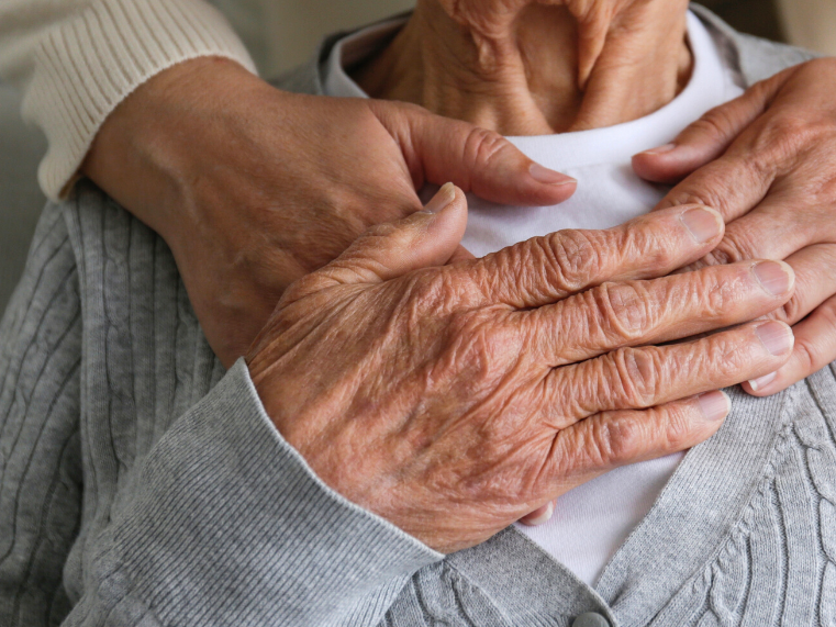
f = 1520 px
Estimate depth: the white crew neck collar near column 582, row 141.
Around 52.1 cm.

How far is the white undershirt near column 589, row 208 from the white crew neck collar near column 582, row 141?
Around 2.6 cm.

